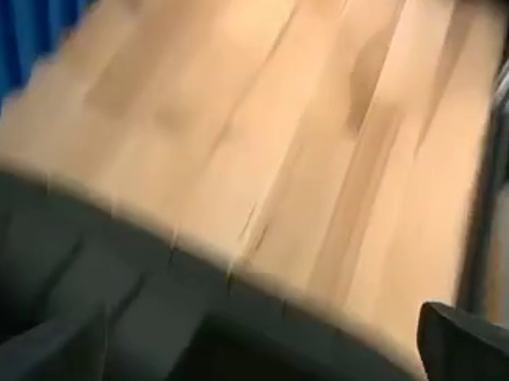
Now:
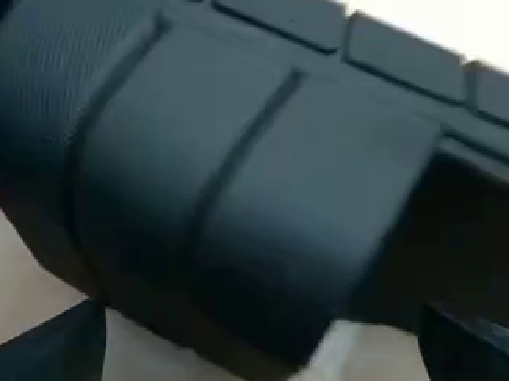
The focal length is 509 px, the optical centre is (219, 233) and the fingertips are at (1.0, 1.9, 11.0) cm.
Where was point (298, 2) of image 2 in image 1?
[147, 239]
